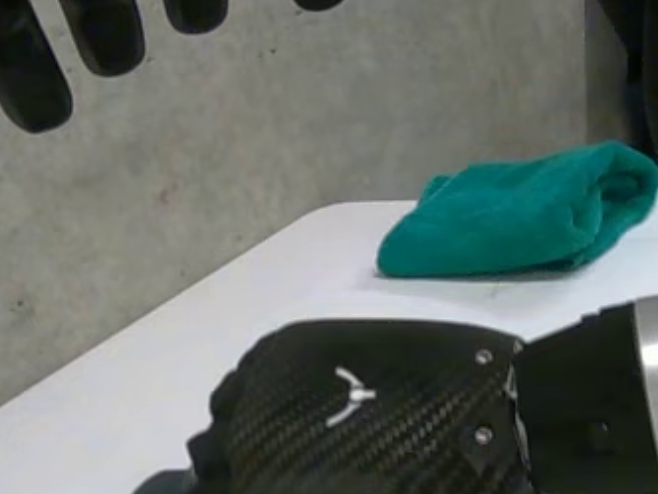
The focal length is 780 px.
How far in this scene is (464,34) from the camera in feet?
4.359

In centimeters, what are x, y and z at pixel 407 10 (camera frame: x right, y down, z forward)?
(11.9, -35.7, 120.6)

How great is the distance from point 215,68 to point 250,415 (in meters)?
0.733

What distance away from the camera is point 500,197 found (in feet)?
2.295

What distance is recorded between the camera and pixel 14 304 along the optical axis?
740 millimetres

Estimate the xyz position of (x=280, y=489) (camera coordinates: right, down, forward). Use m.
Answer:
(-0.015, 0.073, 0.230)

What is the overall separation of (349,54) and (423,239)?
486mm

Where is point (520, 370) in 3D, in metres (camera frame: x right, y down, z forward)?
(0.061, 0.039, 0.244)

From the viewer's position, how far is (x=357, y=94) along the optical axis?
1.120 meters

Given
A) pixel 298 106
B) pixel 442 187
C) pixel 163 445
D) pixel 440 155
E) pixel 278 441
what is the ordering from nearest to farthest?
pixel 278 441 < pixel 163 445 < pixel 442 187 < pixel 298 106 < pixel 440 155

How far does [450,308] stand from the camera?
0.638m

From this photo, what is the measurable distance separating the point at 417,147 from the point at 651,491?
1.034 m

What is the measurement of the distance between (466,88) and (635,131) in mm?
790

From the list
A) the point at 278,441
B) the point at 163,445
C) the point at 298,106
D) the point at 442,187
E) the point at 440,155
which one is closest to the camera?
the point at 278,441

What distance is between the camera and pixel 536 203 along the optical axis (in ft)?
2.092

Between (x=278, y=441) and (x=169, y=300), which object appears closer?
(x=278, y=441)

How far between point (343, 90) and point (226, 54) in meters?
0.213

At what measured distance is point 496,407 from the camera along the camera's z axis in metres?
0.237

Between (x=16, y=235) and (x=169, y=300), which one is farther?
(x=169, y=300)

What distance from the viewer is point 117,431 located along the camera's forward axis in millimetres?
600

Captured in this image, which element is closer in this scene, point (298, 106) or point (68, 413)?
point (68, 413)

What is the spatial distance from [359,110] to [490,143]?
36.8 centimetres

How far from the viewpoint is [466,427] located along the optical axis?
0.233m
